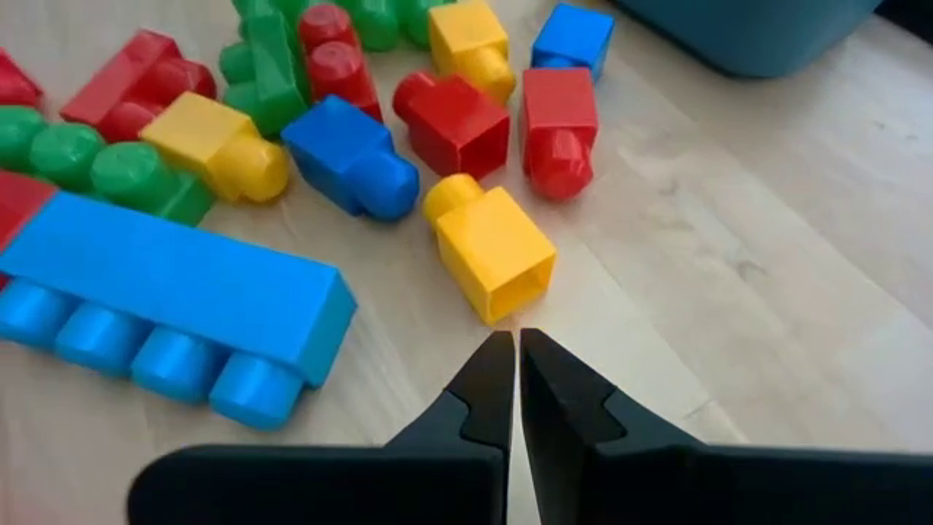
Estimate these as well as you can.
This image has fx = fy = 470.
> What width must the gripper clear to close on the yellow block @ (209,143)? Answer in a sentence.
For the yellow block @ (209,143), the width is 3.4 cm.
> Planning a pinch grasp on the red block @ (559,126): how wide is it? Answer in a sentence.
The real width of the red block @ (559,126) is roughly 3.3 cm.
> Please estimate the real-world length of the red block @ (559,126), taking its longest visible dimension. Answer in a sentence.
The estimate for the length of the red block @ (559,126) is 6.2 cm.
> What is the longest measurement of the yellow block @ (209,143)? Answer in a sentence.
Lengthwise, the yellow block @ (209,143) comes in at around 6.3 cm.
